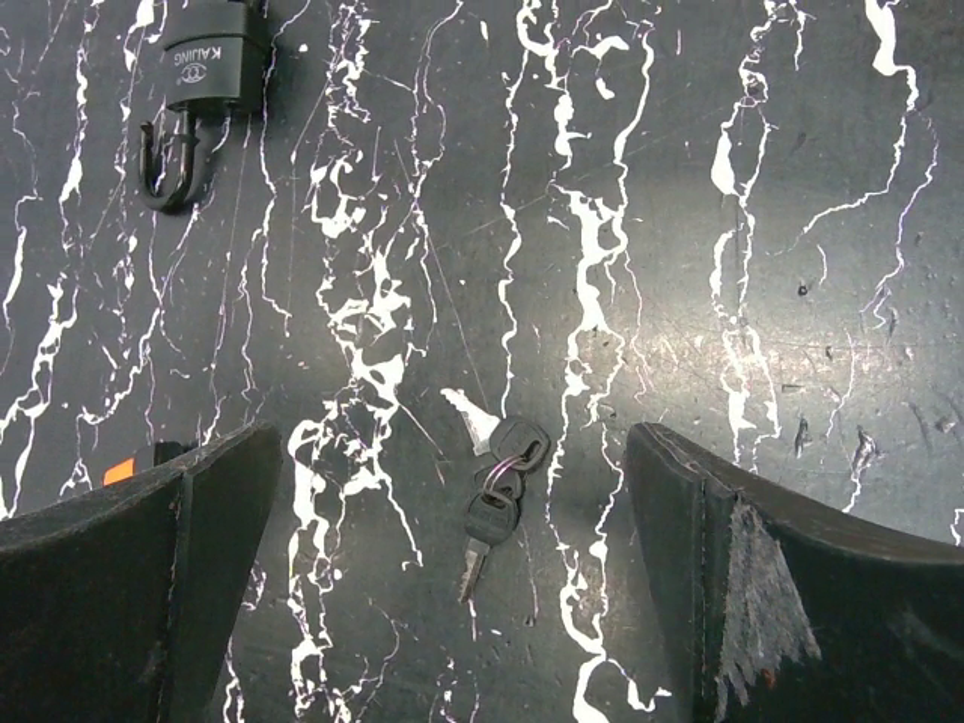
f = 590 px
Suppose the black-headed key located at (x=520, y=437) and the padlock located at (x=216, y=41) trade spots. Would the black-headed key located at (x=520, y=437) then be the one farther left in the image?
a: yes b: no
a: yes
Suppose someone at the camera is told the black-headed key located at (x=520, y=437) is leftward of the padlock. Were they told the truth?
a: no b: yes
a: no
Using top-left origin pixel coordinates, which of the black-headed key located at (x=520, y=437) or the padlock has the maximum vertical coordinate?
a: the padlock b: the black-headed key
b: the black-headed key
